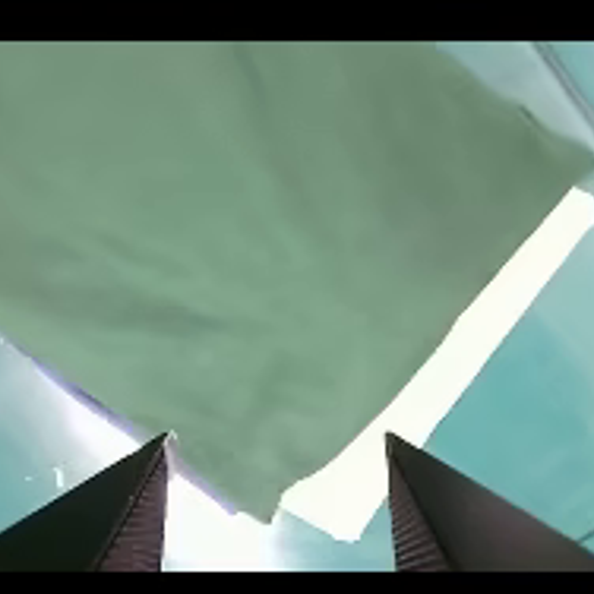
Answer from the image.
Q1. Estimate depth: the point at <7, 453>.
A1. Roughly 39.7 cm

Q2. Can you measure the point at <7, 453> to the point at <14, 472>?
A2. Roughly 1.2 cm

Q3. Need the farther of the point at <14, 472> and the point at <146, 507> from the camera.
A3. The point at <14, 472>

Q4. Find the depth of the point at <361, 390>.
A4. Roughly 38.5 cm

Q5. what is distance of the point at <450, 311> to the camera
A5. Roughly 37.5 cm

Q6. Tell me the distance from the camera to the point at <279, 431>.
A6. Roughly 39.4 cm

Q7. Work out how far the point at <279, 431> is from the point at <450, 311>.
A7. Roughly 11.1 cm

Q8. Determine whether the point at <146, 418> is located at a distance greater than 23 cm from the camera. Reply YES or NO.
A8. YES

